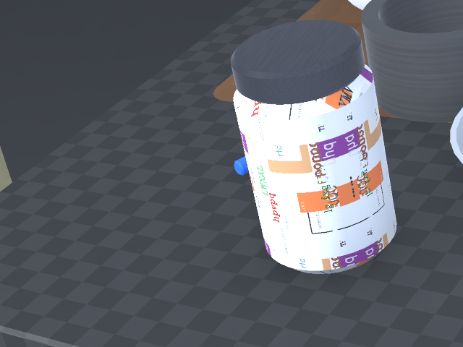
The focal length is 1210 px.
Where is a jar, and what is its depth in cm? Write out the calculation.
Location: (314, 145)
Endpoints: (292, 22), (334, 273)
Apparent span = √((334 − 292)² + (273 − 22)²) = 254 px
True span ≈ 11.3 cm
Depth = focal length × true span / apparent span = 1210 × 11.3 / 254 = 53.8 cm
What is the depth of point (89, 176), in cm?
67.8
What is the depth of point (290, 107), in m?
0.505
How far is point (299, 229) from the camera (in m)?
0.531
